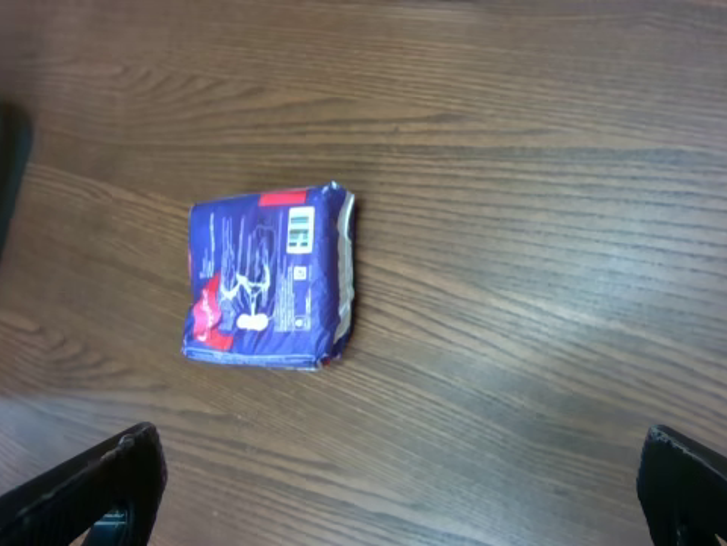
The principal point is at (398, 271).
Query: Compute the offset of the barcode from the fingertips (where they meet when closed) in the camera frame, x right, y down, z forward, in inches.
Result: (-2.7, -2.9, 9.8)
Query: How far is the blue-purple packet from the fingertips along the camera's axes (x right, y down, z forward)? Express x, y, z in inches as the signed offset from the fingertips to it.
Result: (-3.4, -0.1, 9.5)
